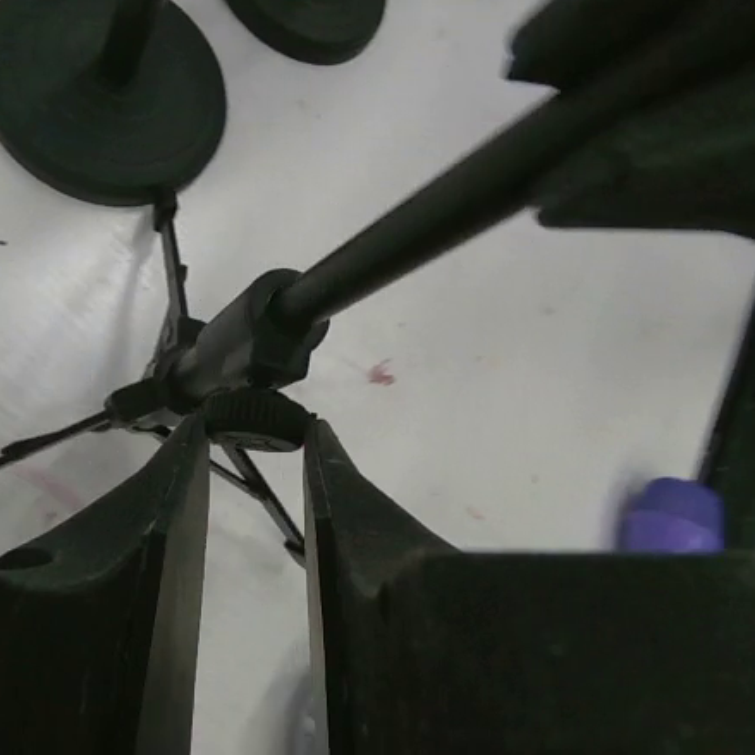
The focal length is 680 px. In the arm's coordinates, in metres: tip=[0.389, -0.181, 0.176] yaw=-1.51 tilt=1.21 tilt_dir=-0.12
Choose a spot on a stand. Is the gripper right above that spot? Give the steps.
Stand: pixel (102, 93)
Going straight down, the gripper lands at: (259, 435)
Offset right in the image ≈ -0.026 m
Offset up in the image ≈ 0.173 m
Image right, in the arm's axes = (cos(yaw), sin(yaw)) = (cos(-1.51), sin(-1.51)) = (0.061, -0.998)
Image up, in the arm's axes = (-sin(yaw), cos(yaw)) = (0.998, 0.061)
Move = offset right × image right + offset up × image up = -0.026 × (0.061, -0.998) + 0.173 × (0.998, 0.061) = (0.171, 0.037) m
Target = tip + move = (0.389, -0.181) + (0.171, 0.037) = (0.560, -0.144) m
Length of the move = √(0.171² + 0.037²) = 0.175 m
Lined up (within 0.02 m)? 0.175 ≥ 0.02, so no
